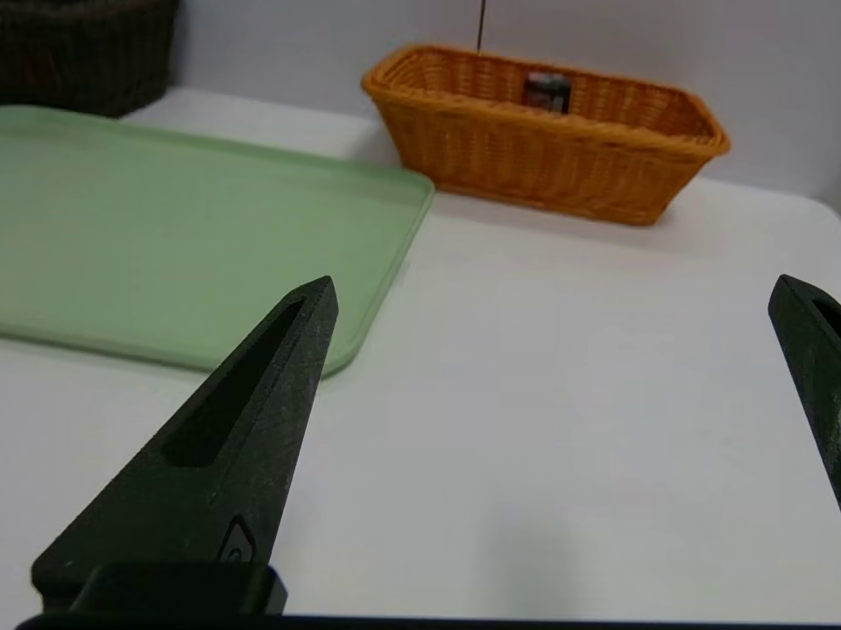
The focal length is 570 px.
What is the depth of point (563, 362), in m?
0.32
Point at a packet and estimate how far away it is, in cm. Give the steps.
Location: (547, 92)
Edges: (524, 88), (570, 95)
Size in the image = √((570 - 524)² + (95 - 88)²) = 47 px
Actual size ≈ 4.0 cm
Distance = focal length · actual size / size in the image = 570 · 4.0 / 47 = 48.5 cm
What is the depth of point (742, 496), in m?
0.26
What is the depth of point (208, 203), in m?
0.41
